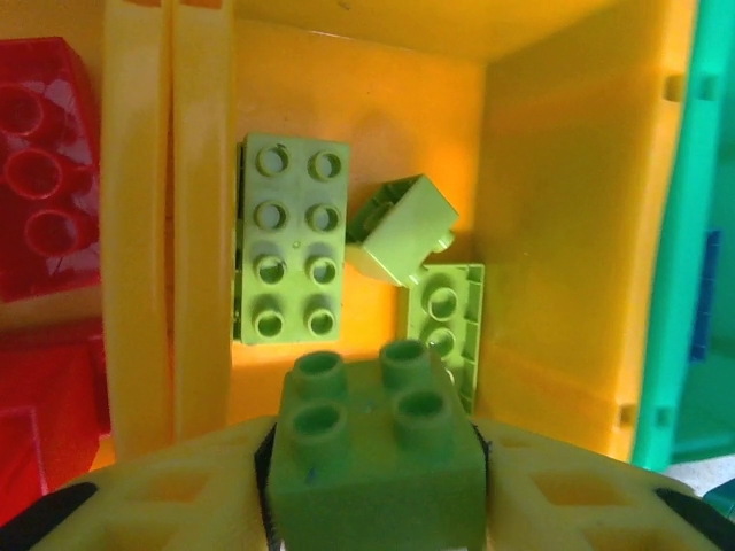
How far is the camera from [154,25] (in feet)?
0.239

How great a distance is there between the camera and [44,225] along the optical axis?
0.391 ft

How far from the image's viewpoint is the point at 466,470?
0.217 feet

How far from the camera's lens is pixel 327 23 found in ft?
0.474

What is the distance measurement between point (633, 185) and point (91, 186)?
14.7 cm

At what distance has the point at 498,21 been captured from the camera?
0.136 m

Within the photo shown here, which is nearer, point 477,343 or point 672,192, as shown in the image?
point 672,192

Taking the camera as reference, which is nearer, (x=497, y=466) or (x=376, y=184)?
(x=497, y=466)

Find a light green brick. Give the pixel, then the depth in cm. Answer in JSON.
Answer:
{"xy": [373, 454], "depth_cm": 7.0}

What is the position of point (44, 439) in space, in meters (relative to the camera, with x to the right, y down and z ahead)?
(-0.066, 0.034, 0.090)

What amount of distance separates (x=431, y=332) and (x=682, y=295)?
82 mm

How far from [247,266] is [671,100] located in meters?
0.121

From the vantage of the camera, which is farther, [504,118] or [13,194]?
[504,118]

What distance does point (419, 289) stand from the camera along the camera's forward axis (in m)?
0.170

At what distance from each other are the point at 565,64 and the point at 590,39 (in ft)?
0.035

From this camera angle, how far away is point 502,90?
0.167 m

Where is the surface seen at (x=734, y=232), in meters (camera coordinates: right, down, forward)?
(0.165, -0.019, 0.199)

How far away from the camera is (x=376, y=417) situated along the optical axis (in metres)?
0.077
